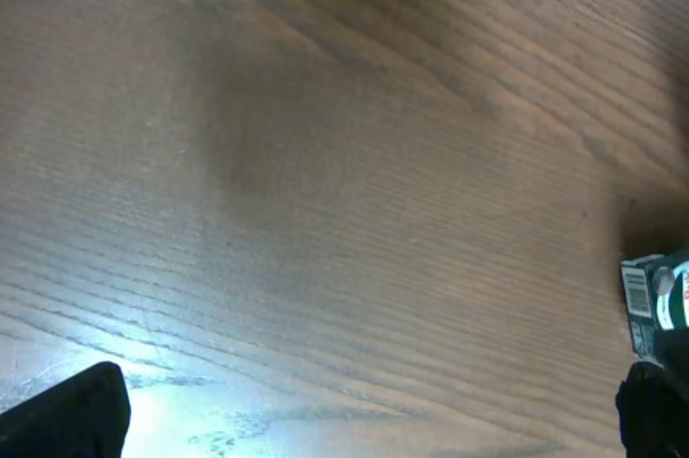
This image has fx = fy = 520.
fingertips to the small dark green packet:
0.286 m
